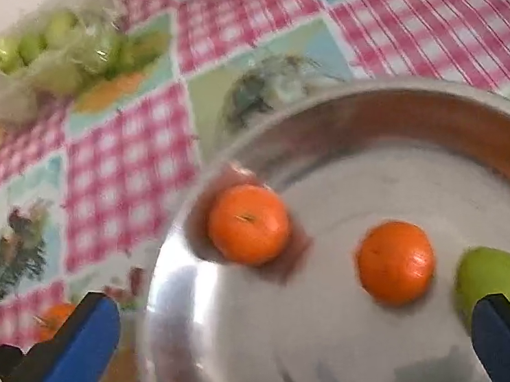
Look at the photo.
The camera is 20 cm above the work surface.
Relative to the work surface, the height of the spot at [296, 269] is 0 cm.
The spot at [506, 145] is 2 cm above the work surface.
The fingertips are 8 cm off the work surface.
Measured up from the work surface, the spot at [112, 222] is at 0 cm.
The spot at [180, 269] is 2 cm above the work surface.
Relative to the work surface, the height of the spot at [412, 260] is 3 cm.
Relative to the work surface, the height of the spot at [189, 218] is 3 cm.
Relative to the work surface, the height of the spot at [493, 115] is 3 cm.
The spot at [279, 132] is 3 cm above the work surface.
